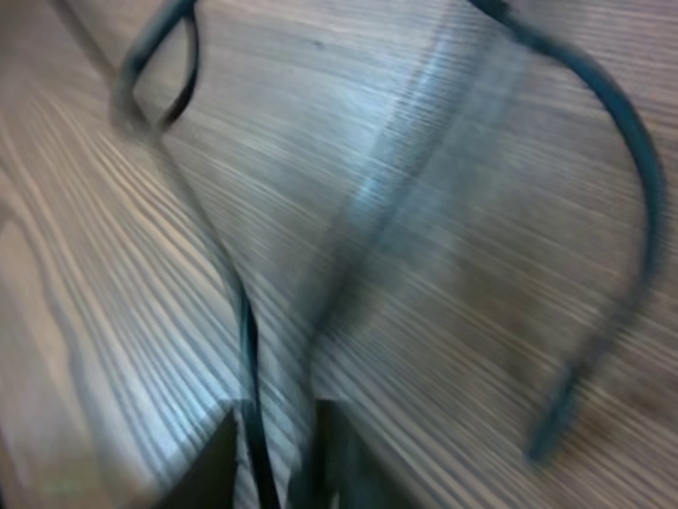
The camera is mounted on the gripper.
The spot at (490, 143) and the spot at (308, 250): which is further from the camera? The spot at (308, 250).
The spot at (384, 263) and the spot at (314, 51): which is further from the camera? The spot at (314, 51).
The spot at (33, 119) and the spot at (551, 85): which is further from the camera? The spot at (33, 119).
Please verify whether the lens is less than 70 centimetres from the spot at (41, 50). Yep
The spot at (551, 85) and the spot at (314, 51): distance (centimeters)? Approximately 12.3 centimetres.
